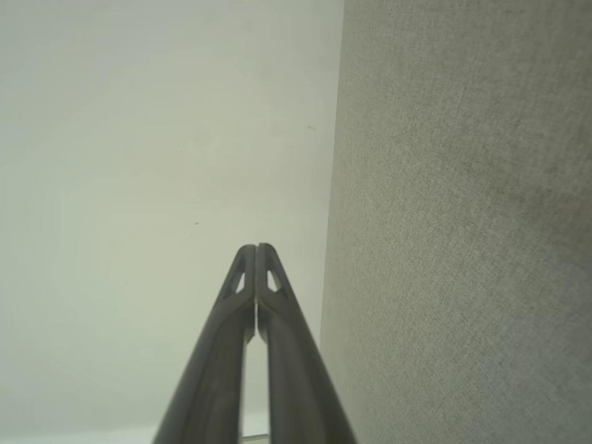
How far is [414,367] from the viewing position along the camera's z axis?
0.821 feet

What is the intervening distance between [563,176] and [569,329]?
66 mm

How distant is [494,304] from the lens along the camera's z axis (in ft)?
0.56

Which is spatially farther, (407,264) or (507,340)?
(407,264)

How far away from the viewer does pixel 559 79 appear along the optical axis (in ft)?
0.43

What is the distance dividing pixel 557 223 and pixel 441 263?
8.1 centimetres

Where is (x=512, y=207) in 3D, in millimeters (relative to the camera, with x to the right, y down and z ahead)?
(107, -7, 157)

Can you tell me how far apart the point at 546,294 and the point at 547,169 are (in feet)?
0.18

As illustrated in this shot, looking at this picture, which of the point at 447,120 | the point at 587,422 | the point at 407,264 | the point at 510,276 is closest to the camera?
the point at 587,422

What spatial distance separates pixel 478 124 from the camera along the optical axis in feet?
0.58

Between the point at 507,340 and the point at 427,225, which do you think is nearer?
the point at 507,340

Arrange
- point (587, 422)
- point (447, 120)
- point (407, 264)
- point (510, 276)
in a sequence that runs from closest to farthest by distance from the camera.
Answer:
point (587, 422) → point (510, 276) → point (447, 120) → point (407, 264)

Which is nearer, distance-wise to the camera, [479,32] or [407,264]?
[479,32]

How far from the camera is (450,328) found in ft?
0.67

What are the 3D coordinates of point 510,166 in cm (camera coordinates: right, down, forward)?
(10.5, -2.7, 15.8)

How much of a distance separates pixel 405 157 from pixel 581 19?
13.4 centimetres

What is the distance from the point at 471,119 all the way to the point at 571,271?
0.10m

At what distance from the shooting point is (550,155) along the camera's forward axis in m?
0.14

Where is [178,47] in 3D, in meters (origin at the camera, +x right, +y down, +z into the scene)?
(-0.166, -0.246, 0.424)

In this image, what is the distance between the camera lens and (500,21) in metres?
0.16

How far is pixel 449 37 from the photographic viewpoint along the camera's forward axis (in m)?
0.19

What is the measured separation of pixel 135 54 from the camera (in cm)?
42.0
